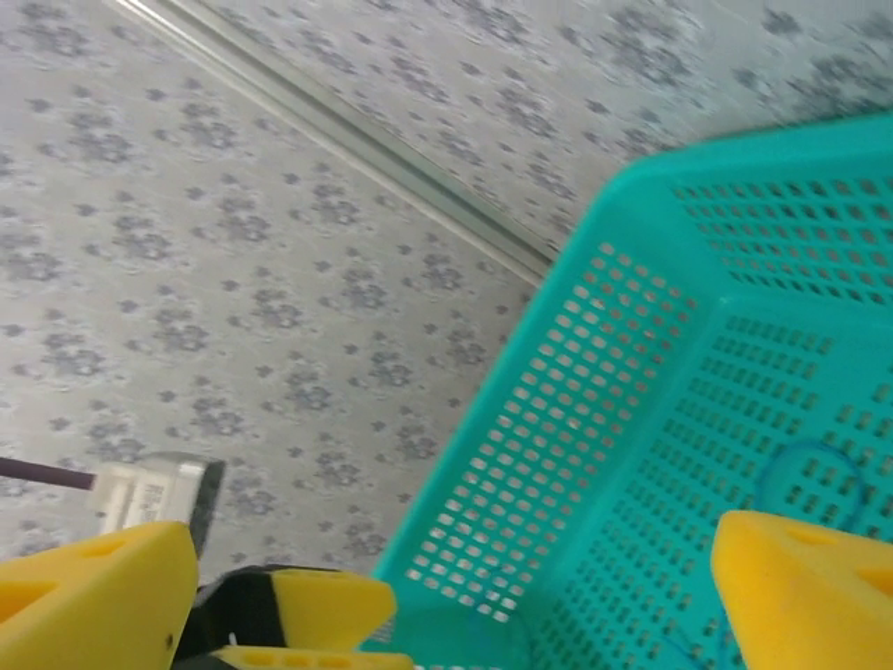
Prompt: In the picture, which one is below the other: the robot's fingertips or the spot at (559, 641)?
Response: the spot at (559, 641)

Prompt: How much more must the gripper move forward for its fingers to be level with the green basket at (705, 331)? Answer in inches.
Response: 9.9

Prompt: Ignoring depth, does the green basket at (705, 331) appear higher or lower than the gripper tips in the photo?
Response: higher

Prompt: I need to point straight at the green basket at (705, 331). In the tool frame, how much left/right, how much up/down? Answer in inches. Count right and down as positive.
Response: 6.6, 3.0

